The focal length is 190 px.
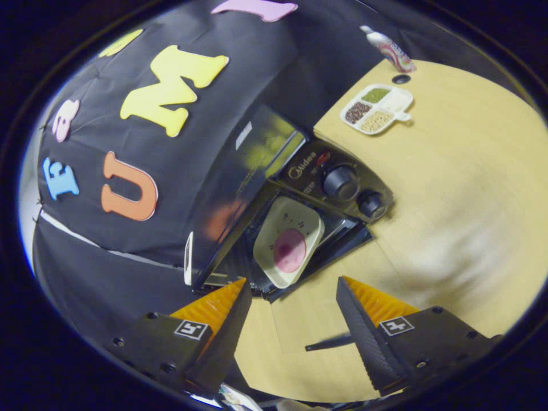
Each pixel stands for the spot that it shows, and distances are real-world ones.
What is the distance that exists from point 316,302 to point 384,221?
201 mm

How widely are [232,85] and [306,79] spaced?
0.759 ft

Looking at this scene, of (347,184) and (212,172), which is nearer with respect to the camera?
(347,184)

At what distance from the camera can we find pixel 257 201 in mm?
166

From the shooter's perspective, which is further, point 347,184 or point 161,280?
point 161,280

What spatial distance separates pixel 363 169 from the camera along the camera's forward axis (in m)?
0.163

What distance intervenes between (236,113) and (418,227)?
0.569 metres

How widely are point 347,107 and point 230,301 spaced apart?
0.492m

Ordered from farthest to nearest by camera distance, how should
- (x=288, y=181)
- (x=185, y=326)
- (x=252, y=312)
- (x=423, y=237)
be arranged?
1. (x=252, y=312)
2. (x=423, y=237)
3. (x=288, y=181)
4. (x=185, y=326)

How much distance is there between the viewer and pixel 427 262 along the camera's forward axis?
162mm

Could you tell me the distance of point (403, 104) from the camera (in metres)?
0.234

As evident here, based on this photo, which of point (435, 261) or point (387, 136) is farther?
point (387, 136)

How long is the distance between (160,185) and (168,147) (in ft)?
0.576

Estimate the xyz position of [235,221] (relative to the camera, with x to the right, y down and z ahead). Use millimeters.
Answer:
(-39, 19, 183)

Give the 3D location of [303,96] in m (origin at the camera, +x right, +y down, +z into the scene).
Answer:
(0.086, -0.401, 0.488)

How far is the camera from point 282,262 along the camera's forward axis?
0.877ft

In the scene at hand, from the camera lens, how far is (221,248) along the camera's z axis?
20.4 cm

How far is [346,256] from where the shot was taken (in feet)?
0.907

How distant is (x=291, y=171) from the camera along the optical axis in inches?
5.68

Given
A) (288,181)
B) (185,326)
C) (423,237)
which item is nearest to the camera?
(185,326)

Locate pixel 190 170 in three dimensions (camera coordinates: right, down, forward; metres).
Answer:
(-0.295, -0.137, 0.588)

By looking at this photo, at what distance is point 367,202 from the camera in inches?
7.52

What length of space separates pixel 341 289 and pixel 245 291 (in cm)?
7.4
